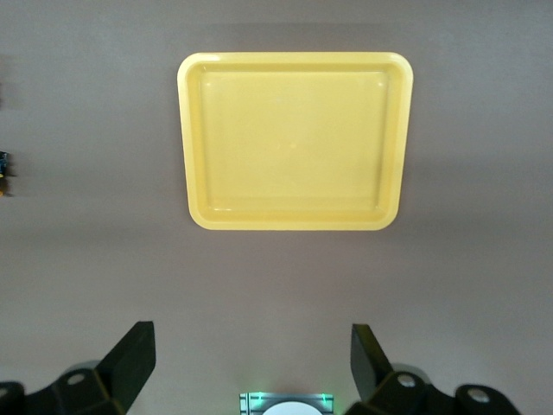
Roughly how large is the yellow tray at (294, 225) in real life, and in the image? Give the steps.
Actual size ~ 33.5 cm
Edges: (182, 141), (406, 141)
Size in the image = 406 - 182 = 224 px
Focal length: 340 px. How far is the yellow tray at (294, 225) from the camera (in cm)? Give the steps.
Distance from the camera = focal length * actual size / size in the image = 340 * 33.5 / 224 = 50.8 cm
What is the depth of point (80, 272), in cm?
60.7
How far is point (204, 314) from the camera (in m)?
0.630
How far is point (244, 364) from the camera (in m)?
0.666
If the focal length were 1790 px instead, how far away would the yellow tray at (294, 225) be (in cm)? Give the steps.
Distance from the camera = focal length * actual size / size in the image = 1790 * 33.5 / 224 = 267.7 cm
